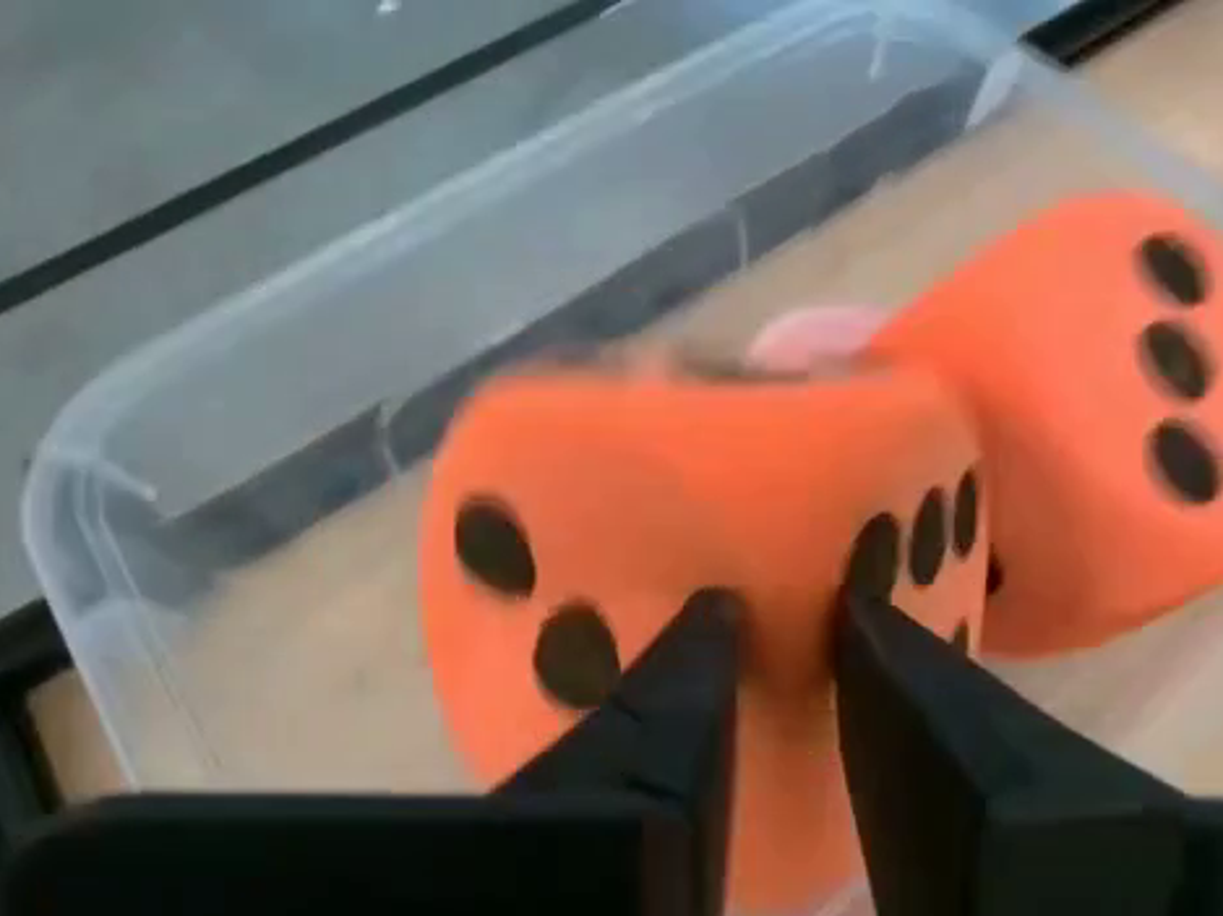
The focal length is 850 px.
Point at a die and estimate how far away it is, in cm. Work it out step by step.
Position in the image: (1109, 335)
Opposite edges: (1032, 217), (1188, 599)
Span in the image = sqrt((1188 - 1032)^2 + (599 - 217)^2) = 413 px
Physical span ≈ 8.0 cm
Distance = focal length * physical span / span in the image = 850 * 8.0 / 413 = 16.5 cm
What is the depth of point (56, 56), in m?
1.673
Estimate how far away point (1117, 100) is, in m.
0.419
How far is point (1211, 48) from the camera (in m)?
0.438
